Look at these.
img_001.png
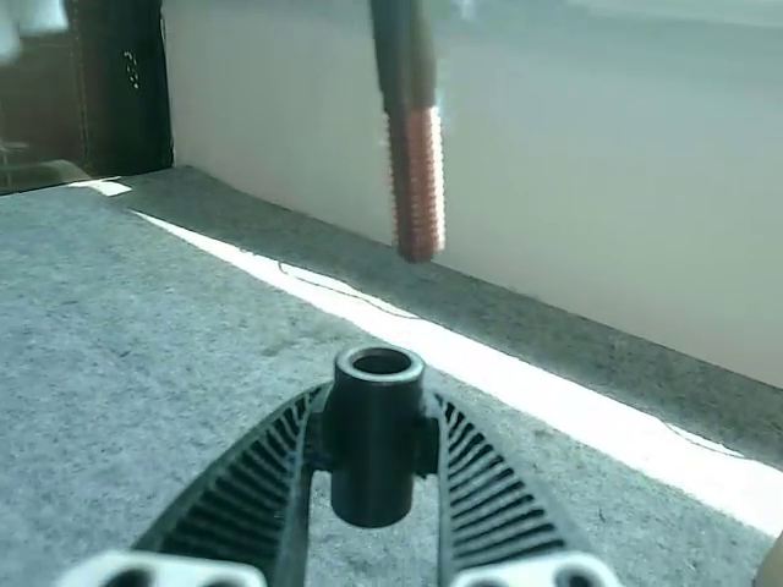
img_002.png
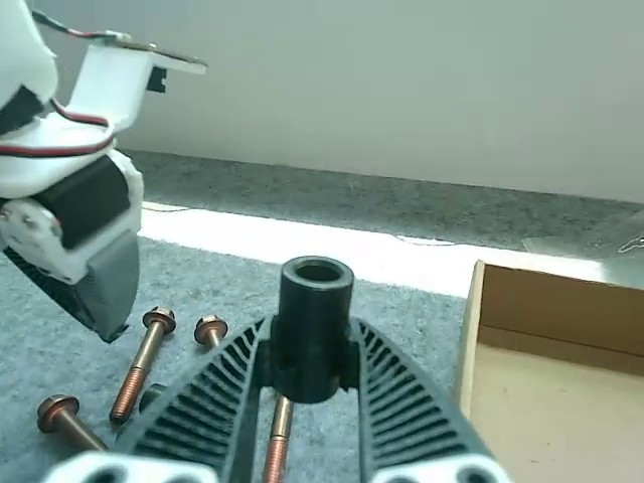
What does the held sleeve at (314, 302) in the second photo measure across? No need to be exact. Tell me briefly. Maybe 2 cm.
